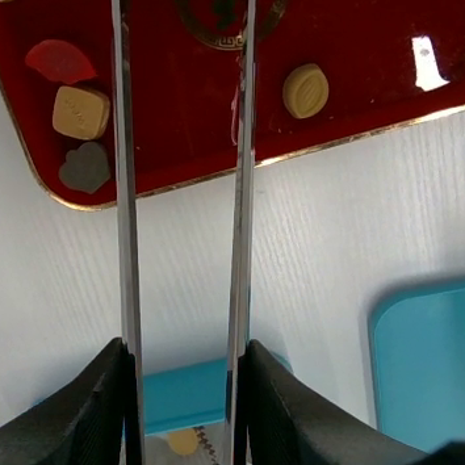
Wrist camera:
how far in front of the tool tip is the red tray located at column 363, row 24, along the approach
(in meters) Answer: Something like 0.171 meters.
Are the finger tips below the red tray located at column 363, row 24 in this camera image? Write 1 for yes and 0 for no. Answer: 1.
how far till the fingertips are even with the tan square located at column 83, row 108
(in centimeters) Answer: Approx. 15.4 centimeters.
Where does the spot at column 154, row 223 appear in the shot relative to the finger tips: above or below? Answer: The spot at column 154, row 223 appears above the finger tips in the shot.
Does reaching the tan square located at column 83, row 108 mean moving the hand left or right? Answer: Pretty sure it's left.
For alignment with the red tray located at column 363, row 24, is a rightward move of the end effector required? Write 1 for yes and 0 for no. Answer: 1
